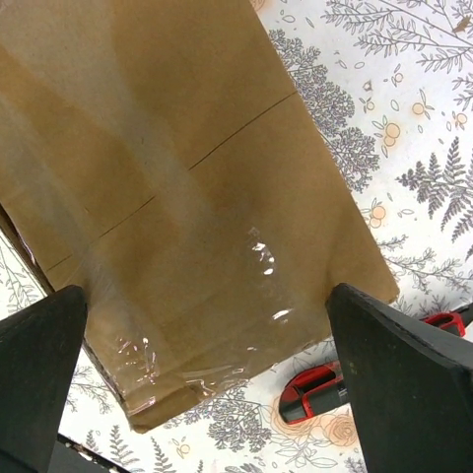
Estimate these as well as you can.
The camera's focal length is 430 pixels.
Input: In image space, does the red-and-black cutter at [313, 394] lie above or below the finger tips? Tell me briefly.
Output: In the image, the red-and-black cutter at [313, 394] is below the finger tips.
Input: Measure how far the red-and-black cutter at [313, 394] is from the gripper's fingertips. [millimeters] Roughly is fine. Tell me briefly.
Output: Around 181 mm, I'd say.
